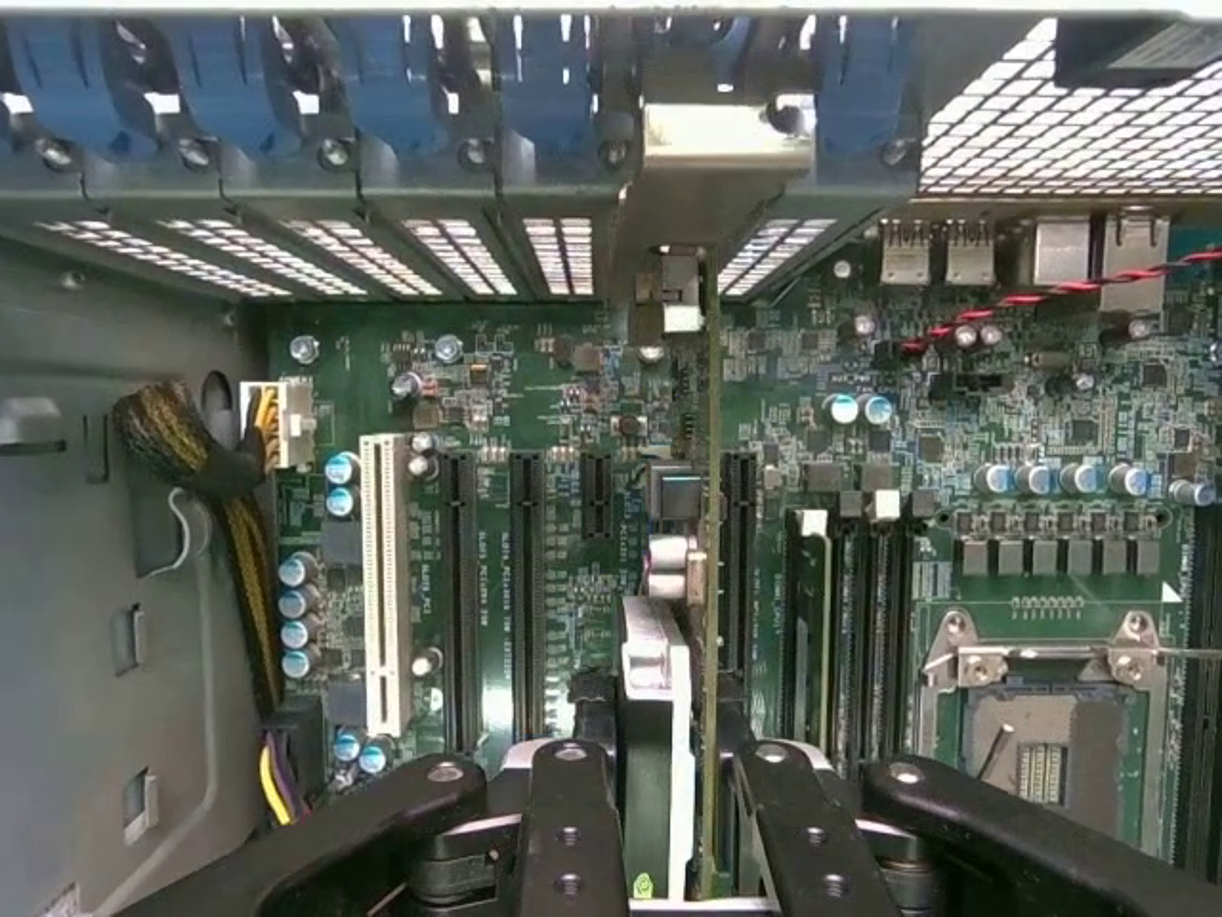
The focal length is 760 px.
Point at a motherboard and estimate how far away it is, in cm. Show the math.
Pixel: (965, 526)
Endpoints: (275, 493), (1195, 562)
Apparent span = √((1195 - 275)² + (562 - 493)²) = 923 px
True span ≈ 27.7 cm
Distance from the camera = focal length × true span / apparent span = 760 × 27.7 / 923 = 22.8 cm
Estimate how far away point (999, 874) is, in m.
0.087
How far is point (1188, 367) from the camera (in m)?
0.221
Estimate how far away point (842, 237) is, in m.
0.139
